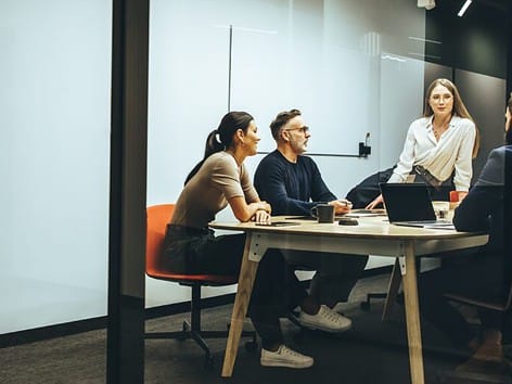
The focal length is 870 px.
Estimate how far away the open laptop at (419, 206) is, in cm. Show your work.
Opposite edges: (381, 196), (449, 196)
True span ≈ 14.5 cm
Span in the image = 449 - 381 = 68 px
Distance from the camera = focal length · true span / span in the image = 870 · 14.5 / 68 = 185.5 cm
